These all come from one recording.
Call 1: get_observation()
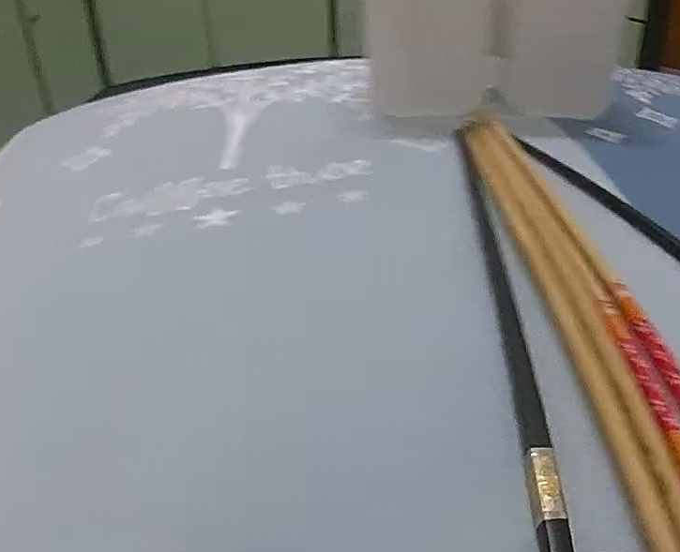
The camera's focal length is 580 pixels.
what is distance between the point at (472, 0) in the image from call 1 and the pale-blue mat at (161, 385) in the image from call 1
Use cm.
23.7
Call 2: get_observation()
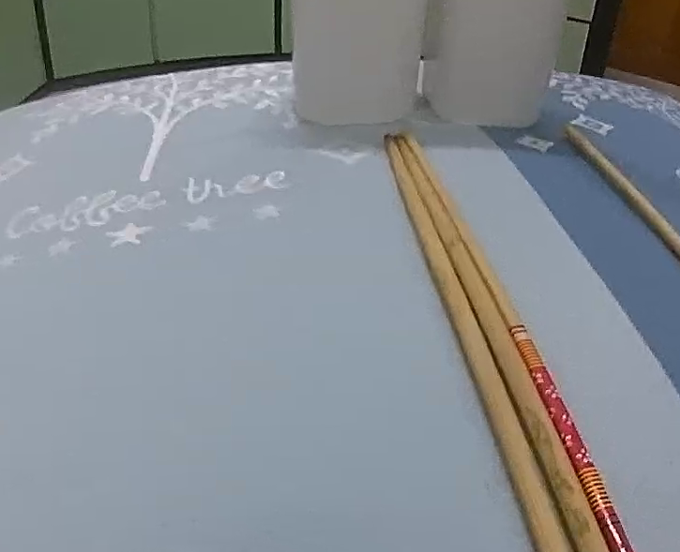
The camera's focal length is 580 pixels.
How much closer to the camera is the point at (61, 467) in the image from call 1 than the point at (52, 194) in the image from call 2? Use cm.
11.4
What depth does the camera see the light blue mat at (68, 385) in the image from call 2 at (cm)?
15.9
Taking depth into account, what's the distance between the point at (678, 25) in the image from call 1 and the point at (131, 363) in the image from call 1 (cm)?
284.9
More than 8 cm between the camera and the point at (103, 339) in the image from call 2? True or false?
True
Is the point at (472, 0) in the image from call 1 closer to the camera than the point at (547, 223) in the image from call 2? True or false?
False
